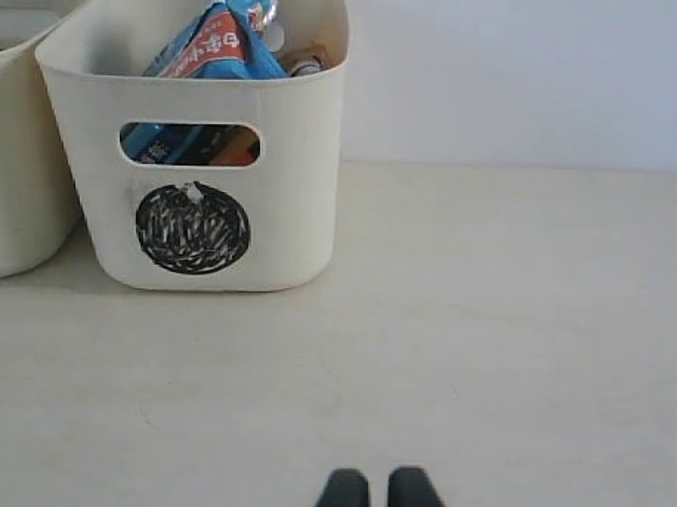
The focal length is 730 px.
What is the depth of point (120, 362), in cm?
41.5
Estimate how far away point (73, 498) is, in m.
0.333
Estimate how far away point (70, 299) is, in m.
0.464
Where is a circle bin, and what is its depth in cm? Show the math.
Pixel: (275, 206)
Edge pixels: (65, 145), (339, 145)
Span in the image = 339 - 65 = 274 px
Physical span ≈ 15.6 cm
Distance = focal length · physical span / span in the image = 730 · 15.6 / 274 = 41.6 cm
